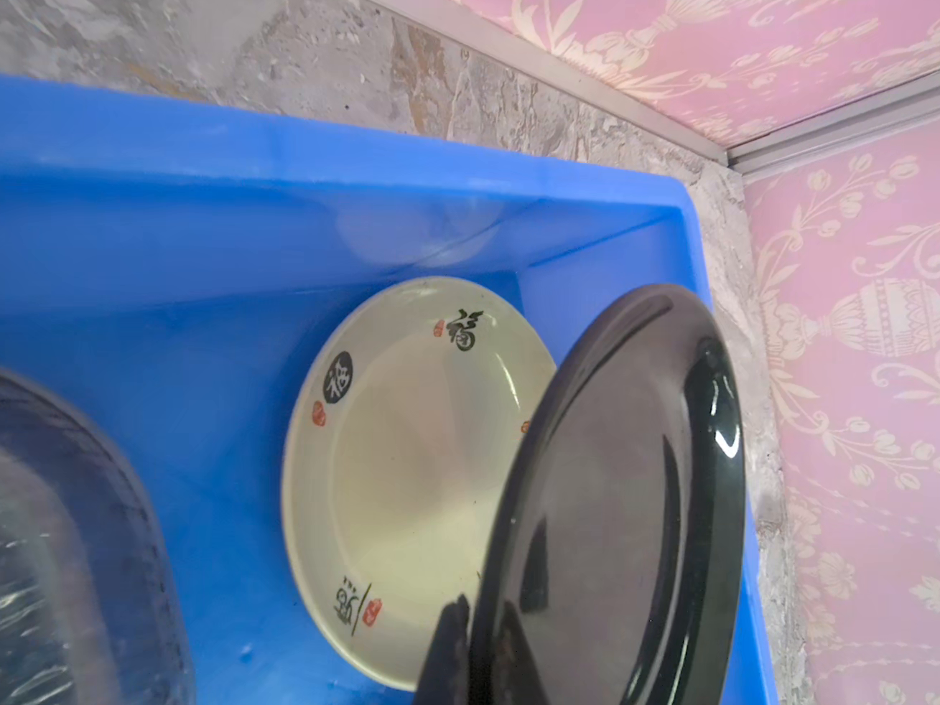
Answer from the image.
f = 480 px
Quick one: in the image, is the cream plate seen at (427, 380) right of the blue plastic bin seen at (274, 207) or left of it? -> right
For reaching the blue plastic bin seen at (274, 207), does the cream plate seen at (427, 380) go up or down in the picture? -> up
The cream plate seen at (427, 380) is fixed. To meet it, should the blue plastic bin seen at (274, 207) go farther from the camera or closer to the camera? Reply with one of those two words. -> farther
